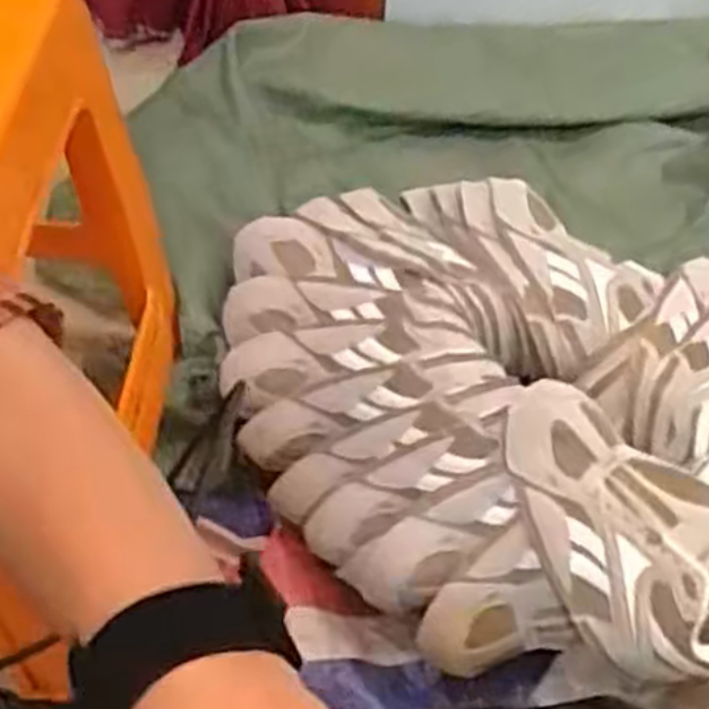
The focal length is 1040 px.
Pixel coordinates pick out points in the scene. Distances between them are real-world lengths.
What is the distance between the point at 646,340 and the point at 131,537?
0.643m

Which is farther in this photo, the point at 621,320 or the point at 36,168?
the point at 621,320

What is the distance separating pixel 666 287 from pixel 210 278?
43.9 centimetres

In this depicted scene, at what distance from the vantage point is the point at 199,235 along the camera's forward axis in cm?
105.0

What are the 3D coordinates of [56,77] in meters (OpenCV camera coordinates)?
(-0.196, -0.182, 0.670)

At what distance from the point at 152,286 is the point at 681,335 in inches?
17.54

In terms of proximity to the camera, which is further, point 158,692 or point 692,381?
point 692,381

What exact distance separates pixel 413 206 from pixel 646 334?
272 millimetres

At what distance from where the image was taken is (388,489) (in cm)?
85.8

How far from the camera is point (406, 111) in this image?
1233 millimetres

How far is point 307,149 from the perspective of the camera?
3.917 ft

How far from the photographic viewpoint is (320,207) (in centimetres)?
100.4

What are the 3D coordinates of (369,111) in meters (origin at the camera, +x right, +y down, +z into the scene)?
(0.018, -0.291, 1.228)

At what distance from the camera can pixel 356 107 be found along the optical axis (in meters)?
1.227

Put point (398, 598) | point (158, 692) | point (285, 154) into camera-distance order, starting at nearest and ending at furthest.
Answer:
point (158, 692) < point (398, 598) < point (285, 154)

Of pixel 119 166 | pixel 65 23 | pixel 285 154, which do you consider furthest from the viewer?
pixel 285 154

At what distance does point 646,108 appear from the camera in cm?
122.1

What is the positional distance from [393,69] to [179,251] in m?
0.380

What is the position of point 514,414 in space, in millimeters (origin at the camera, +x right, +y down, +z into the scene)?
(126, 46, 835)

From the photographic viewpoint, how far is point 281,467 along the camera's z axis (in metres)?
0.899

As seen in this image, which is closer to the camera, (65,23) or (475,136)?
(65,23)

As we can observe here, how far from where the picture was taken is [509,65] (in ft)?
4.148

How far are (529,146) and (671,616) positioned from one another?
64.6 cm
